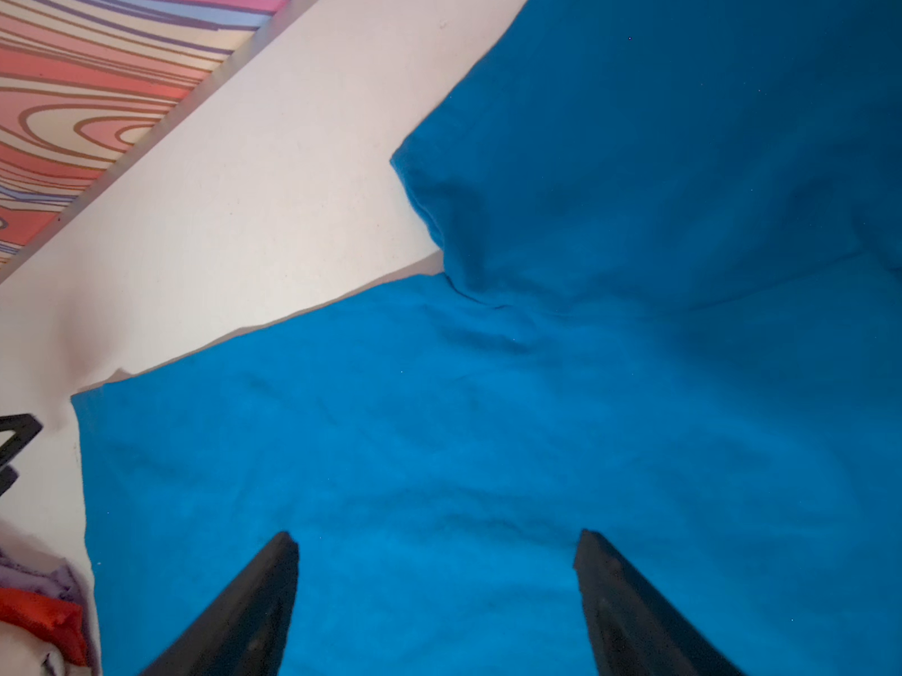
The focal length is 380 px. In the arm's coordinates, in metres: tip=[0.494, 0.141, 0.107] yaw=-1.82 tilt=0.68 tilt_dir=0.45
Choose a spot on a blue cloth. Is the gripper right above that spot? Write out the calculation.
Blue cloth: pixel (499, 409)
Going straight down, the gripper lands at: (518, 460)
Error right in the picture ≈ -0.008 m
Error up in the picture ≈ 0.021 m
Picture right, in the arm's axes = (cos(yaw), sin(yaw)) = (cos(-1.82), sin(-1.82)) = (-0.247, -0.969)
Picture up, in the arm's axes = (-sin(yaw), cos(yaw)) = (0.969, -0.247)
Move = error right × picture right + error up × picture up = -0.008 × (-0.247, -0.969) + 0.021 × (0.969, -0.247) = (0.022, 0.003) m
New position = tip + move = (0.494, 0.141) + (0.022, 0.003) = (0.516, 0.144) m
Distance to move = √(0.022² + 0.003²) = 0.022 m
Lined up (within 0.02 m)? 0.022 ≥ 0.02, so no
